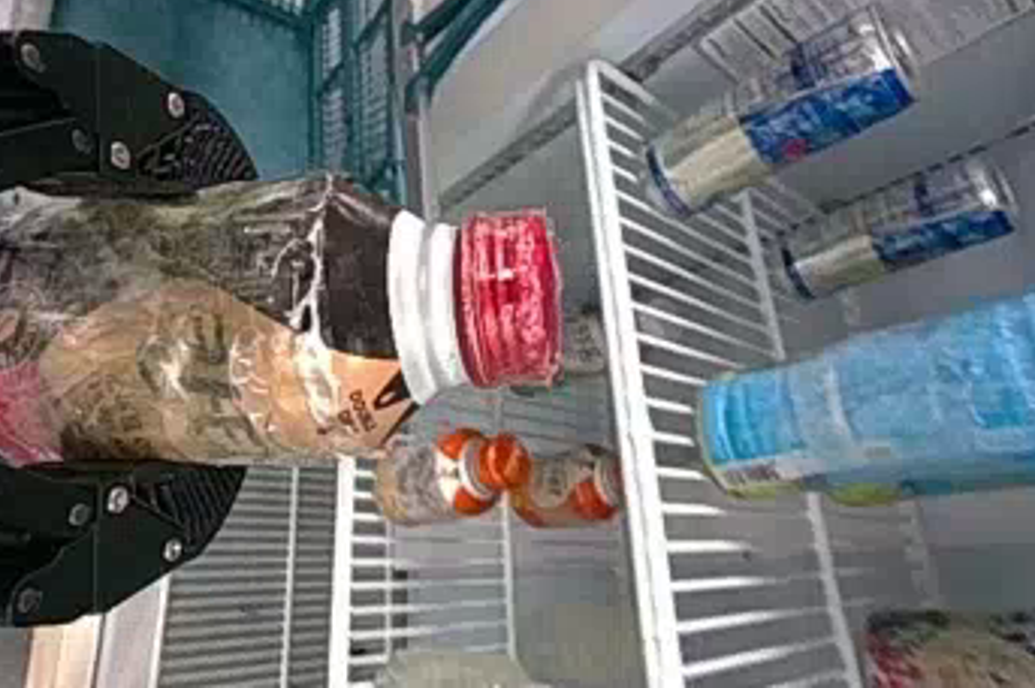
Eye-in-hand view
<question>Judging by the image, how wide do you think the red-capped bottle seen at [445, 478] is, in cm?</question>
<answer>5.8 centimetres</answer>
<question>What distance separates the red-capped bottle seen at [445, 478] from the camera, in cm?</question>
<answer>46.2 centimetres</answer>
